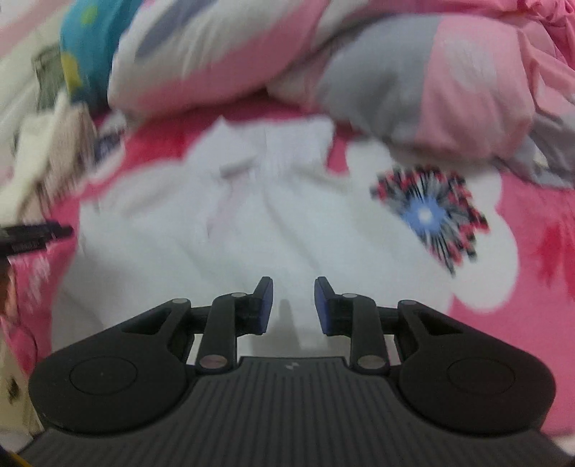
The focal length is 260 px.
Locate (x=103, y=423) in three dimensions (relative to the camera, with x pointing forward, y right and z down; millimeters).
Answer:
(33, -35, 37)

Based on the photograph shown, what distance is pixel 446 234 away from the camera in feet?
0.662

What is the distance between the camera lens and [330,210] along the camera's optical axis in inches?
9.15

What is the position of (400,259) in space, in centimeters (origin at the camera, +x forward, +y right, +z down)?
(20.2, 9.1, 2.1)

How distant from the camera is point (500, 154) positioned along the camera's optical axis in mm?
216

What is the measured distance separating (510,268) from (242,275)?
0.763 ft

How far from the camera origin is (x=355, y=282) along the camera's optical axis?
199 millimetres

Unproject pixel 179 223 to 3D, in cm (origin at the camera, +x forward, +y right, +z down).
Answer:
(26.5, -11.1, -1.1)

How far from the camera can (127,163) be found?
14.57 inches

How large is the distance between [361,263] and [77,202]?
46.4cm

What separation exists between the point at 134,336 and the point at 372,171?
0.242 m

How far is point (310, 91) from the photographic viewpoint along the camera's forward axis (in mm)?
268

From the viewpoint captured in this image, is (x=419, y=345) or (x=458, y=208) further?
(x=458, y=208)

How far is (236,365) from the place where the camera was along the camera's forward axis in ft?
0.197

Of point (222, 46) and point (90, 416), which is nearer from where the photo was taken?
point (90, 416)

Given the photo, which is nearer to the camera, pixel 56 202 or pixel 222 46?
pixel 222 46

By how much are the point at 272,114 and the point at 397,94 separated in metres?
0.162

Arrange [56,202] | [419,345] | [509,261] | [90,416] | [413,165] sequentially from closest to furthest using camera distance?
[90,416], [419,345], [509,261], [413,165], [56,202]

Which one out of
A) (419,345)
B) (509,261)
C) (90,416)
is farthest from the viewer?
(509,261)

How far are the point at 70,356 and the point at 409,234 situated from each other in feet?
0.754

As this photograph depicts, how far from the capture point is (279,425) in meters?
0.040

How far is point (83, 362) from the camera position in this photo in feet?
0.156

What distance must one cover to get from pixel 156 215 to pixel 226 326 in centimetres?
24.8
